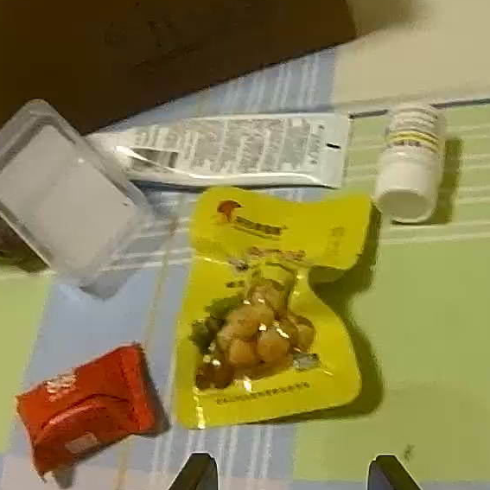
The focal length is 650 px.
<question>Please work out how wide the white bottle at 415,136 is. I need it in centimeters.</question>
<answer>2.6 centimeters</answer>
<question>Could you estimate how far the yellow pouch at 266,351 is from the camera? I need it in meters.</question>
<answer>0.241 meters</answer>
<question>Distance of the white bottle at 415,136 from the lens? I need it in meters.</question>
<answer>0.255 meters</answer>
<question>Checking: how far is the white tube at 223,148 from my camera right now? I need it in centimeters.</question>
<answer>31.3 centimeters</answer>
